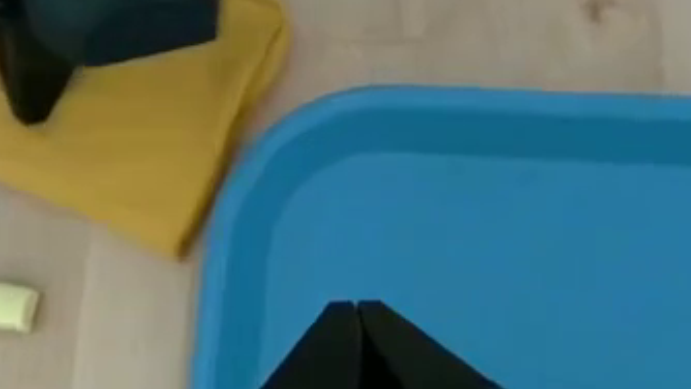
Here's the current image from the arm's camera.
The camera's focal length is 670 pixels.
Q1. Estimate the distance between the camera and the orange-yellow napkin at (65,116). Measure in centimetres. Number only.
A1. 28.3

Q2. From where the camera stands, is the point at (392,348) or the point at (584,330) closer?
A2. point at (392,348)

Q3. In this picture, how far from the camera is the point at (110,158), in centimetres? Number only.
A3. 27.7

Q4. What is the depth value of the point at (385,280), in centimetres? Number only.
A4. 25.6

